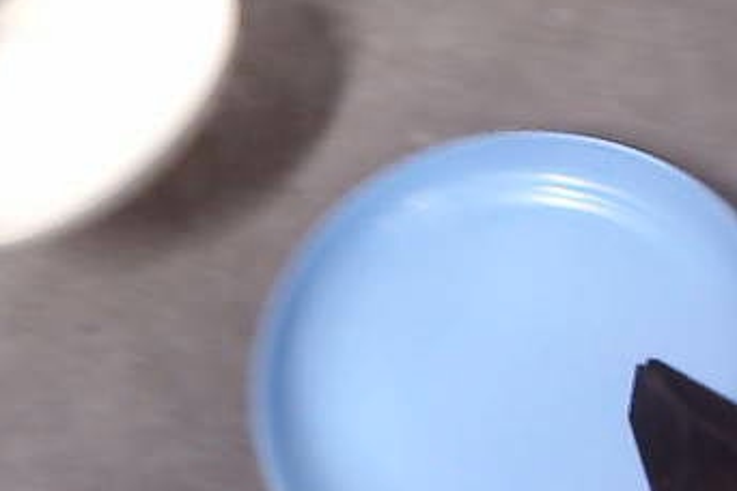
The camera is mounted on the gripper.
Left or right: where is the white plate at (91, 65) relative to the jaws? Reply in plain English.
From the hand's current position, the white plate at (91, 65) is to the left.
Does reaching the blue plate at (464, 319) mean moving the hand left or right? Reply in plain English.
For alignment with the blue plate at (464, 319), the direction of travel is right.
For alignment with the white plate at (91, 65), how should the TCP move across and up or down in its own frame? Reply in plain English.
The in-plane displacement from the gripper axis to the white plate at (91, 65) amounts to 97 mm left and 68 mm down.
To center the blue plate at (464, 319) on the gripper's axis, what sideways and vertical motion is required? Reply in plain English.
To center the blue plate at (464, 319) on the tool axis, the gripper moves 78 mm right and 134 mm down.
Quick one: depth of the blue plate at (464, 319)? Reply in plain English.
The camera sees the blue plate at (464, 319) at a depth of 400 mm.
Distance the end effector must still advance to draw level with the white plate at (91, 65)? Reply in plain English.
The forward distance from the fingertips along the gripper's pointing direction to the white plate at (91, 65) is 397 mm.
